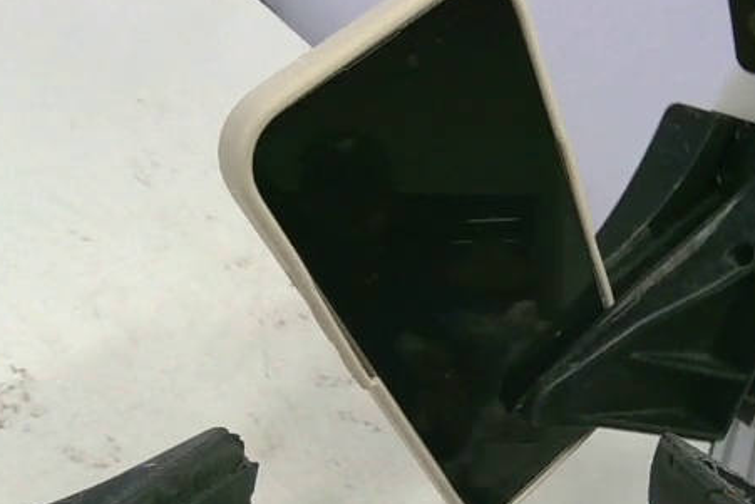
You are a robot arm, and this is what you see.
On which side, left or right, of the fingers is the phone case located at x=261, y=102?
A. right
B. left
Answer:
B
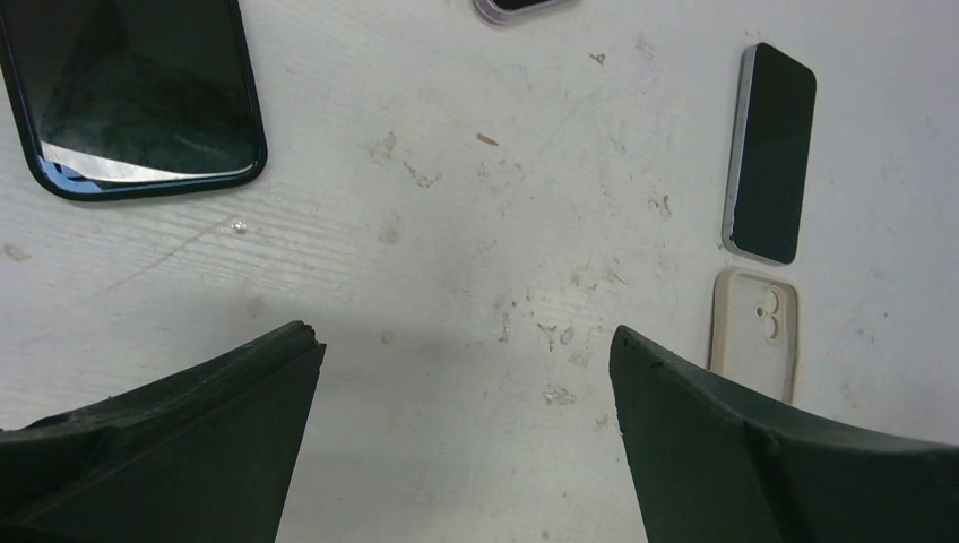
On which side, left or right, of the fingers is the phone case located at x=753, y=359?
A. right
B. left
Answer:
A
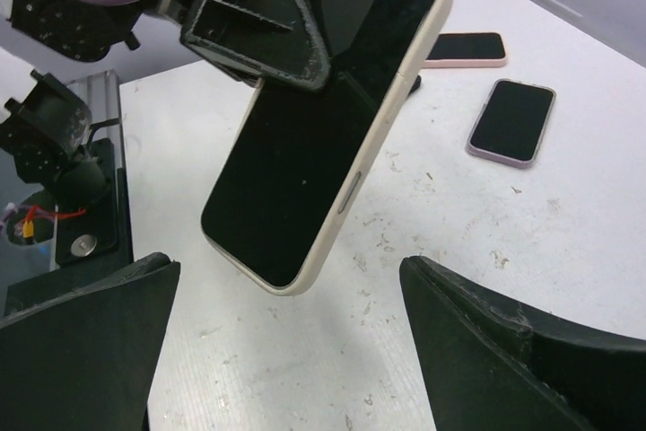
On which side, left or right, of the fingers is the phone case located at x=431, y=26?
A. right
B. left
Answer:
A
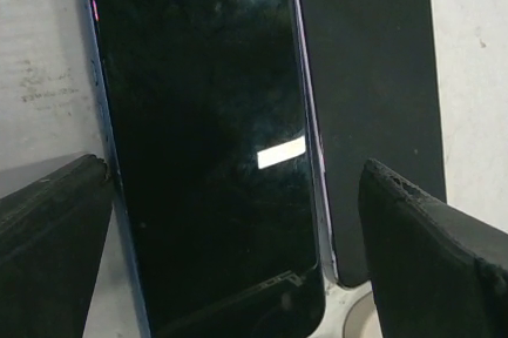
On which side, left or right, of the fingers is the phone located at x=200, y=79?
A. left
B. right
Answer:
A
